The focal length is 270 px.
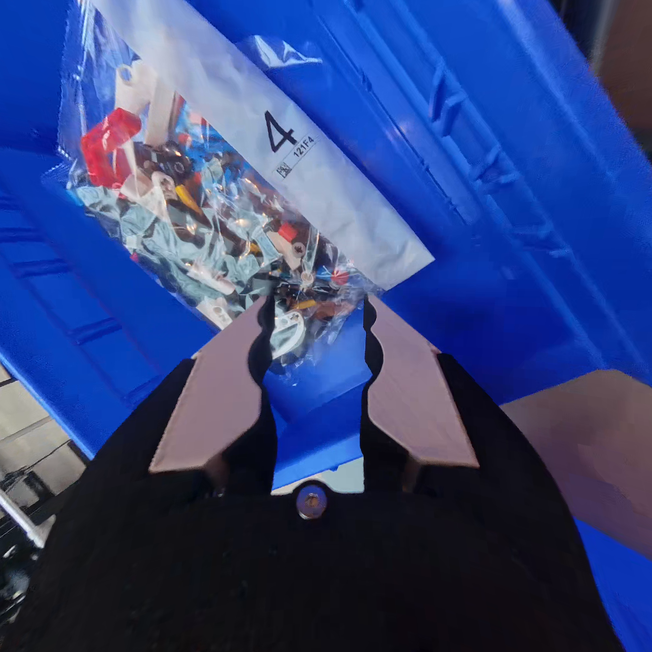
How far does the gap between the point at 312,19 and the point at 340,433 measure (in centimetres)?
21.1

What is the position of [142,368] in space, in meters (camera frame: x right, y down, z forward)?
(-0.115, 0.027, 0.172)

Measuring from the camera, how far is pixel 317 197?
0.409ft

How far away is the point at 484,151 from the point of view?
73 mm

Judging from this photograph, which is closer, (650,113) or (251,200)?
(650,113)

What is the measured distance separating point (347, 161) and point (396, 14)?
0.190ft

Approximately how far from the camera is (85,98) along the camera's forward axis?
15.0 centimetres

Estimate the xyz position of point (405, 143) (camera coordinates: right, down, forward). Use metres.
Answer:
(0.039, -0.089, 0.134)

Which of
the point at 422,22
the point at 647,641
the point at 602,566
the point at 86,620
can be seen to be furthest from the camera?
the point at 602,566

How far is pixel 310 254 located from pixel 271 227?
24 millimetres

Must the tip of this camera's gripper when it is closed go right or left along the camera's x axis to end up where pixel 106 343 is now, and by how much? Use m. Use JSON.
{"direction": "left", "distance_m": 0.132}

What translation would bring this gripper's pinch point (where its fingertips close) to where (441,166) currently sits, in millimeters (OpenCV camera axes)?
(51, -56, -32)

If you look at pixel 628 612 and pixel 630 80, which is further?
pixel 628 612

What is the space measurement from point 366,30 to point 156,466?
0.456 ft

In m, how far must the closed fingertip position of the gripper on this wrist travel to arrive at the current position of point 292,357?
0.044

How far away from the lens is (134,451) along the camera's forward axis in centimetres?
6.4

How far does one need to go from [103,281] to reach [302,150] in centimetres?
15.5

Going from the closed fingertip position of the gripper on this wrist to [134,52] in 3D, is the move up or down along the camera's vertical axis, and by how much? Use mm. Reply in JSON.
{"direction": "up", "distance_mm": 104}

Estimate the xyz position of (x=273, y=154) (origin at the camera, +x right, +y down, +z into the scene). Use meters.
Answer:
(-0.023, -0.077, 0.122)

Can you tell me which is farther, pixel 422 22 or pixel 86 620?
pixel 422 22

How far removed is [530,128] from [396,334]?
0.067 metres

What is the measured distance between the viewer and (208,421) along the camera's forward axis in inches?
2.79

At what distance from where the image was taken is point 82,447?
0.136m

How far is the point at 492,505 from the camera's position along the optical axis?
55 millimetres

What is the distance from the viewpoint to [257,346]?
0.099 metres

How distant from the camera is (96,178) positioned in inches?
5.83

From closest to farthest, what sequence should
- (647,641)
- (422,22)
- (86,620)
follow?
(86,620) → (422,22) → (647,641)
